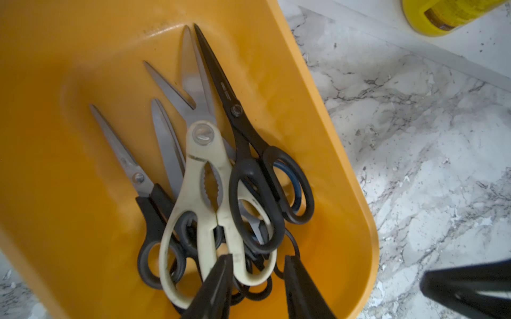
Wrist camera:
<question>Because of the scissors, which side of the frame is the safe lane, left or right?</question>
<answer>right</answer>
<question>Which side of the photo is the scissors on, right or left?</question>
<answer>left</answer>
